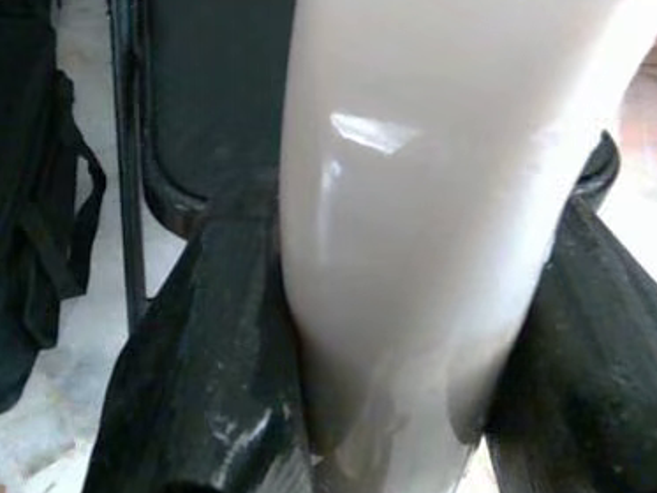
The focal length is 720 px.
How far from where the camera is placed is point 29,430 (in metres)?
0.776

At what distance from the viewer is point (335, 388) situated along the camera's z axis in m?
0.067

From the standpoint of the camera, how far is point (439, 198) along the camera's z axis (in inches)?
2.12

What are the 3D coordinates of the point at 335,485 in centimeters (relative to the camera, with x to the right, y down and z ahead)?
(0.1, 2.4, 7.5)

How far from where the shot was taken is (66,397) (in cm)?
80.3

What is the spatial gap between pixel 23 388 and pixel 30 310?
111 millimetres

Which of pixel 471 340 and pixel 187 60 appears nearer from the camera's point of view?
pixel 471 340

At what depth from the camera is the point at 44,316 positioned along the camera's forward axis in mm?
786

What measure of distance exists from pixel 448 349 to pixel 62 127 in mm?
815

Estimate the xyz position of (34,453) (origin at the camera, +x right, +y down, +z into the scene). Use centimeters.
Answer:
(-31.5, 22.1, 76.2)

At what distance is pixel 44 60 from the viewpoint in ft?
2.625

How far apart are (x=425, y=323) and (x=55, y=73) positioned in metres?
0.846

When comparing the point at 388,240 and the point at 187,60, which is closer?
the point at 388,240

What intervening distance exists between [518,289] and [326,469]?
28 millimetres

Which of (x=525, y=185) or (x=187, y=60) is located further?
(x=187, y=60)

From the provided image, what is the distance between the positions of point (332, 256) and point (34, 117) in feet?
2.548

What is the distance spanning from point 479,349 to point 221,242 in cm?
2.5

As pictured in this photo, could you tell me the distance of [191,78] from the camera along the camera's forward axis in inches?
21.88

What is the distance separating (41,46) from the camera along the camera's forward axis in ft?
2.660

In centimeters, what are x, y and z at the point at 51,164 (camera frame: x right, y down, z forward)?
(-30.7, -9.2, 77.3)

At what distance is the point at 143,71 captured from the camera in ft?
1.837
